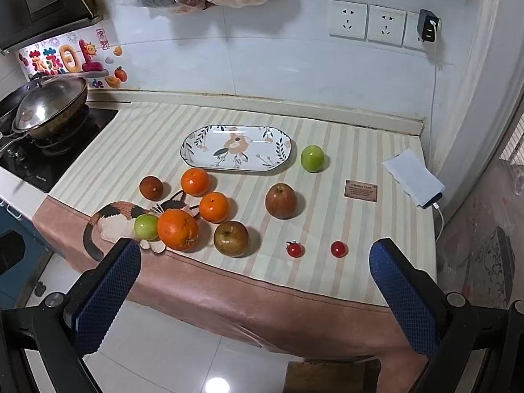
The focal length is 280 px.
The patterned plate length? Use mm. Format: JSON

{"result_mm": 278}

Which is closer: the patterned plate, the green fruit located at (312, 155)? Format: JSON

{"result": "green fruit"}

